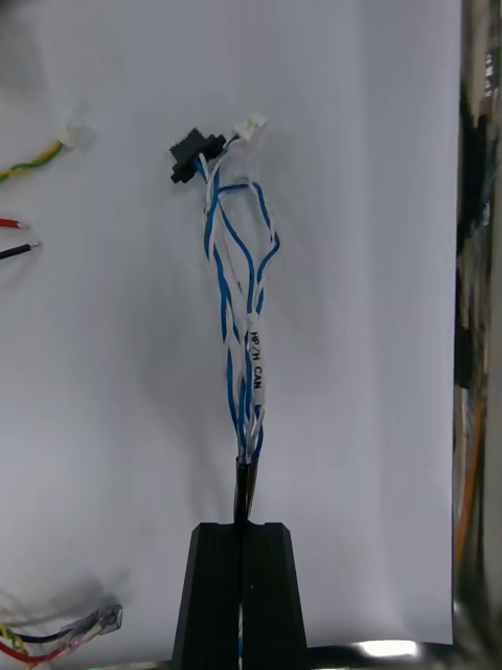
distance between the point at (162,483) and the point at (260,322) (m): 0.06
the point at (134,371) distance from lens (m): 0.12
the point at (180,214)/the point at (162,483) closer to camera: point at (180,214)
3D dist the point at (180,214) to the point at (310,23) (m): 0.05
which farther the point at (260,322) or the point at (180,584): point at (180,584)
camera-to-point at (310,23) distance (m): 0.10
